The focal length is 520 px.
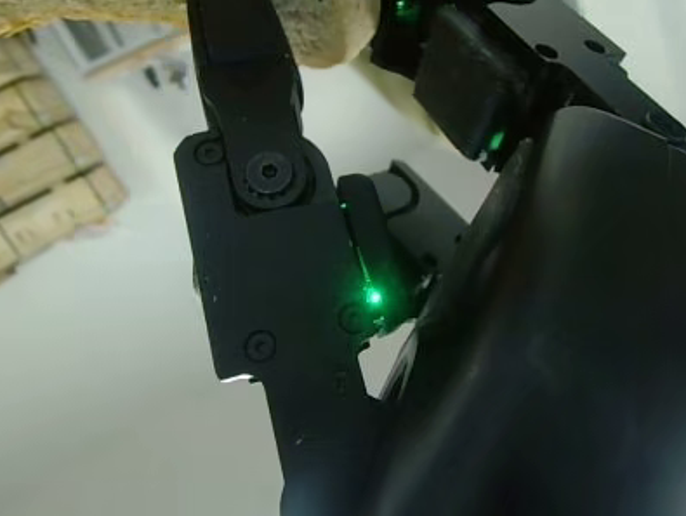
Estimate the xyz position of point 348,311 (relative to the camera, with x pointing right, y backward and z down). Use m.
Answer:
(0.001, -0.076, 0.008)

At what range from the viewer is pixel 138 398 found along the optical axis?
368.8 centimetres

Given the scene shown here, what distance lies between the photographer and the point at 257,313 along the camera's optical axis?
76mm

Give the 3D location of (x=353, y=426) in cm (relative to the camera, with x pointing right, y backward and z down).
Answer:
(0.2, -7.2, 2.2)

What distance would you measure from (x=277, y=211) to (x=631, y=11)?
2925mm

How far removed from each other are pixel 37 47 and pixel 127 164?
0.908 meters

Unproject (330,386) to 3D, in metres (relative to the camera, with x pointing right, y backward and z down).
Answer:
(-0.002, -0.074, 0.018)

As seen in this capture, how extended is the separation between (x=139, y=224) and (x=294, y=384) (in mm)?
3512

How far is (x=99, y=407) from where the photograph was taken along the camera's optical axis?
142.60 inches

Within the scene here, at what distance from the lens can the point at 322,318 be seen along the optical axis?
7.6 centimetres

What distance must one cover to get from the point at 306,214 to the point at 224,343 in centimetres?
2.2

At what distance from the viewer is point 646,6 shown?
2.251 meters

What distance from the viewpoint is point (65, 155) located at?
11.083 ft

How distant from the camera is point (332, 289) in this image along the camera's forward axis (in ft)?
0.252

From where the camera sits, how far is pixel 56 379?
3.478m

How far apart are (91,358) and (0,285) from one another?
2.195 ft

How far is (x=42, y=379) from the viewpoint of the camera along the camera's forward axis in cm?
345.0
